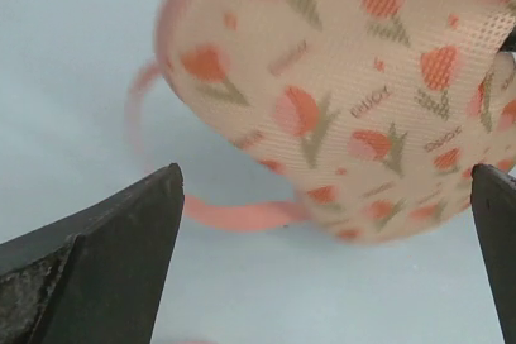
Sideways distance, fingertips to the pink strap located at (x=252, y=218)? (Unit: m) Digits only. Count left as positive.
0.073

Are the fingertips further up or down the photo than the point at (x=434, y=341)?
up

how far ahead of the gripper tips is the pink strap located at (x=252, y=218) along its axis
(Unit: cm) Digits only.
14.6

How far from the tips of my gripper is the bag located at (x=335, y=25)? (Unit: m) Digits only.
0.084

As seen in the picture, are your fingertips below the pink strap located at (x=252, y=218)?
no

